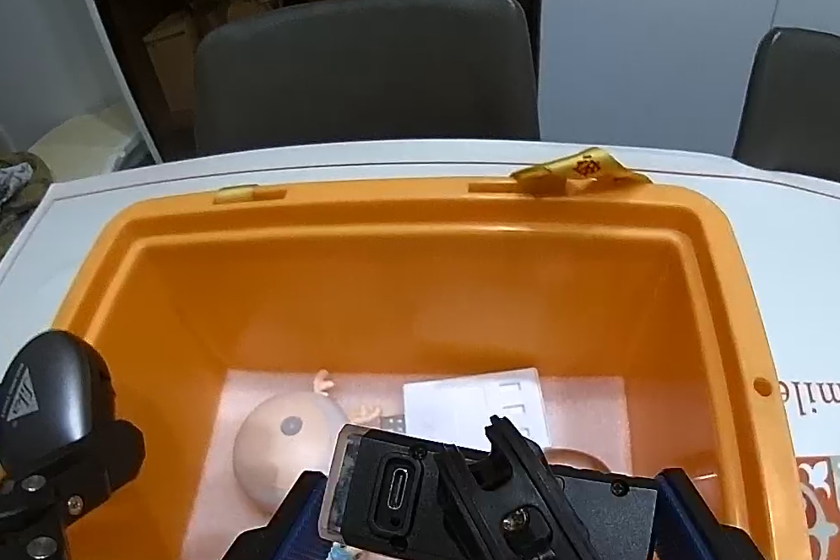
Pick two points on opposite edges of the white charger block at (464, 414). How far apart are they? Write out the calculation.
True size ≈ 7.5 cm
Endpoints: (404, 420), (543, 407)
Size in the image = √((543 - 404)² + (420 - 407)²) = 140 px
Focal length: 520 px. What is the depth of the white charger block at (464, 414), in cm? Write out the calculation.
Depth = focal length × true size / size in the image = 520 × 7.5 / 140 = 27.9 cm
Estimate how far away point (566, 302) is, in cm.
24.8
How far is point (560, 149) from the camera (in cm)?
45.4
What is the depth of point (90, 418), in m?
0.12
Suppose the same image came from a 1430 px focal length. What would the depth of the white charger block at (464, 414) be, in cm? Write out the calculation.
Depth = focal length × true size / size in the image = 1430 × 7.5 / 140 = 76.6 cm
